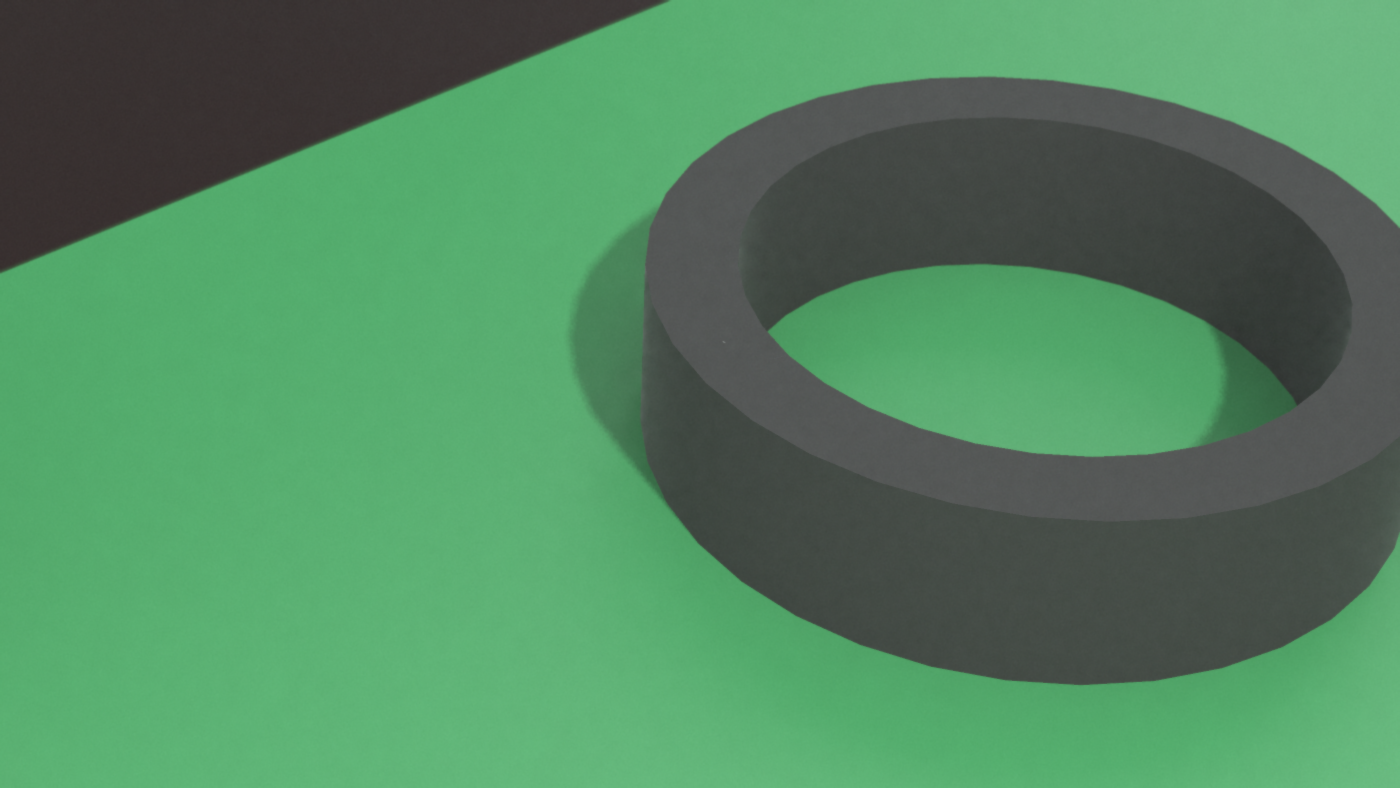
Could you tell me how far apart the surface at (x=1070, y=620) and the surface at (x=713, y=701) really are?
Answer:
4.1 centimetres
Figure out whether the surface at (x=375, y=541) or the surface at (x=852, y=83) is nearer the camera.
Answer:
The surface at (x=375, y=541)
Can you tell how far the surface at (x=713, y=701) is from the camera?
Answer:
27.6 centimetres
If I'm looking through this camera, how far away is the surface at (x=1144, y=502)?
Answer:
26.9 centimetres
The surface at (x=1070, y=620) is less than 40 centimetres from camera, true? (Y/N)
Answer:
Y
